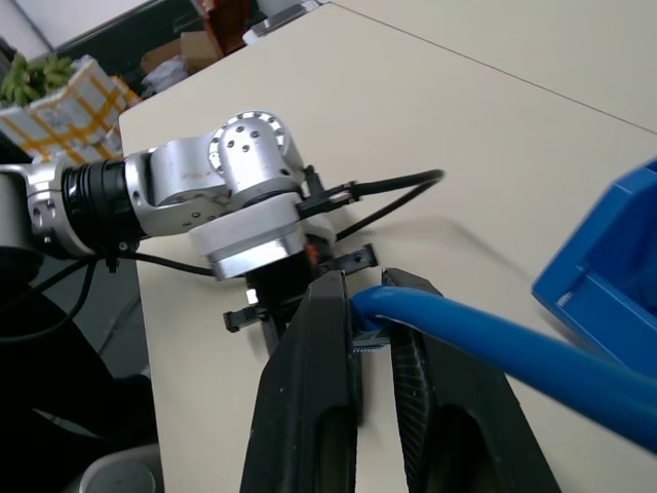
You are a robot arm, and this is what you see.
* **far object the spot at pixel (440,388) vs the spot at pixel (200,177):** The spot at pixel (200,177)
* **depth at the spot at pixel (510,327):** 5.3 cm
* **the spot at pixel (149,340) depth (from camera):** 30.6 cm
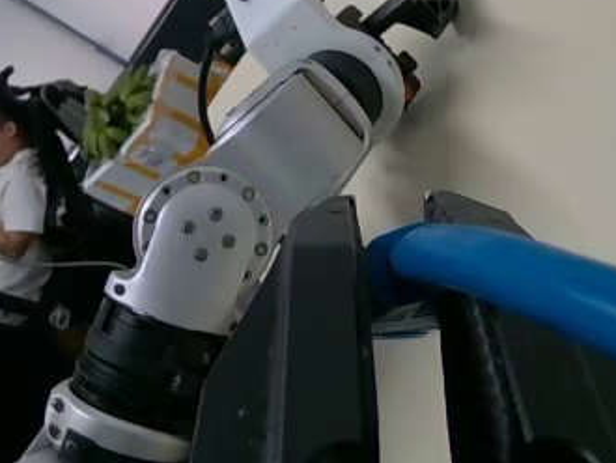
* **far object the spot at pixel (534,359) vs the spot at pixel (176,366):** The spot at pixel (176,366)
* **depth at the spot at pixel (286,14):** 34.6 cm
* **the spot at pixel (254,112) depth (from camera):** 31.5 cm
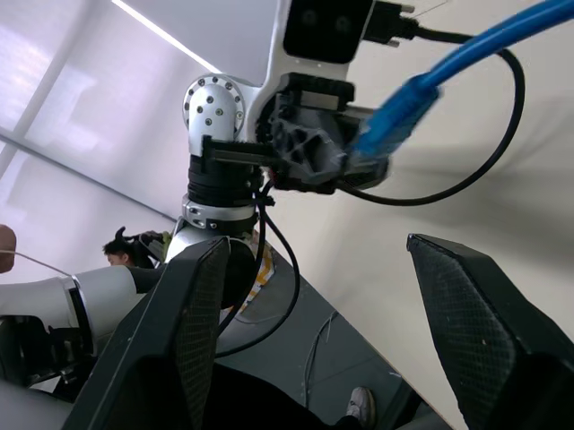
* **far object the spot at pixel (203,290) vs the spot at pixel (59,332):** The spot at pixel (59,332)
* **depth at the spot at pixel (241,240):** 29.7 cm
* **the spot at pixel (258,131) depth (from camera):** 19.7 cm
